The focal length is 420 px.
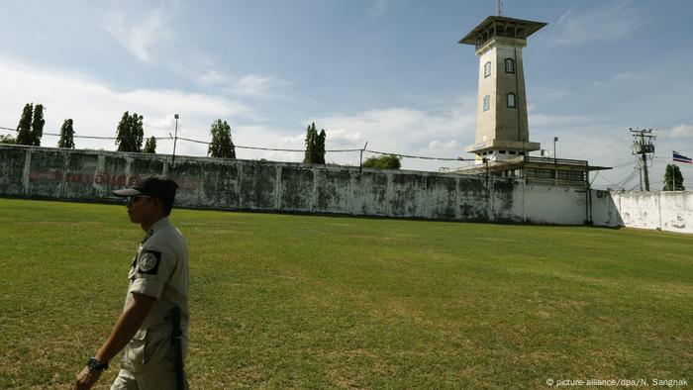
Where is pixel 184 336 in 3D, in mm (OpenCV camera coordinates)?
(-876, 763, 2262)

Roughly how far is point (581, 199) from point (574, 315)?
3442 cm

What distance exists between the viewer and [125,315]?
204cm

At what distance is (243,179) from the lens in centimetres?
3019

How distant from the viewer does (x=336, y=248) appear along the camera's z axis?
35.7 feet

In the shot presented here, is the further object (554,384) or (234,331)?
(234,331)

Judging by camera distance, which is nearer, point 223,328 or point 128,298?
point 128,298

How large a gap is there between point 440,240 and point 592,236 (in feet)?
36.9

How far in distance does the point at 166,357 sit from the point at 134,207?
0.83 metres

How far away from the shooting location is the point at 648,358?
430cm

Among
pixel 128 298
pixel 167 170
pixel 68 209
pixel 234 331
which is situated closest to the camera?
pixel 128 298

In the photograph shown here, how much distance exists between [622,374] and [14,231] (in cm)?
1250

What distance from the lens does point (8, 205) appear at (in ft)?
63.1

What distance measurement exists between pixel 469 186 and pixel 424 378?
31.0 meters

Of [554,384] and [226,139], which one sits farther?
[226,139]

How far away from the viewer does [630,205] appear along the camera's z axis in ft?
103

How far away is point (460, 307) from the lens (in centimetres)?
583

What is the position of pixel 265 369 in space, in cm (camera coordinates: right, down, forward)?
(-70, 151, 361)

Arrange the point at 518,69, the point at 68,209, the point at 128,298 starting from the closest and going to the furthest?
the point at 128,298, the point at 68,209, the point at 518,69

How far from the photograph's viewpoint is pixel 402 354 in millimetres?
4113

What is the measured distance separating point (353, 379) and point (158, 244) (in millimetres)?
2144

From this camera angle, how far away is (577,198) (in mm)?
35562

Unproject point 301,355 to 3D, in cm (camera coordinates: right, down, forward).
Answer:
(-42, 151, 393)
